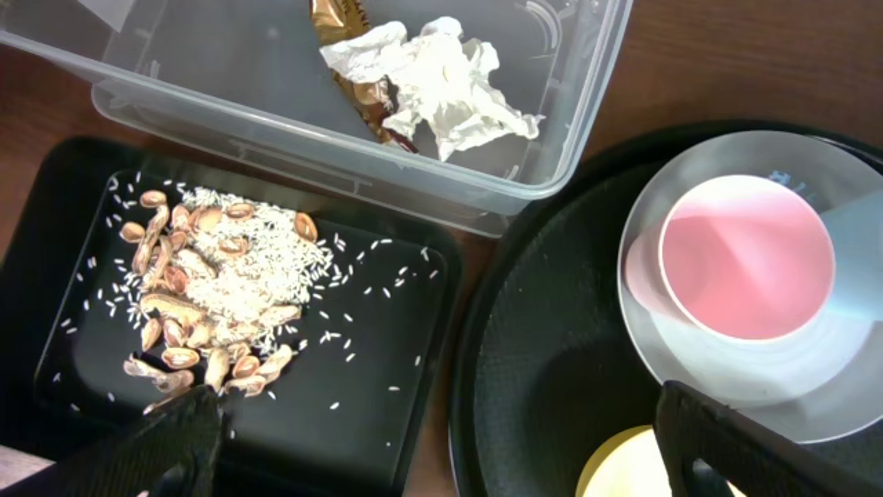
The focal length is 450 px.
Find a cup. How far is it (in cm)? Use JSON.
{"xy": [853, 221], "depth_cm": 28.3}
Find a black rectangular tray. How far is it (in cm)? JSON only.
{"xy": [308, 449], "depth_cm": 28.0}
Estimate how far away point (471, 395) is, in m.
0.28
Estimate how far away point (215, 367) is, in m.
0.28
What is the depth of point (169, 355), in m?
0.29
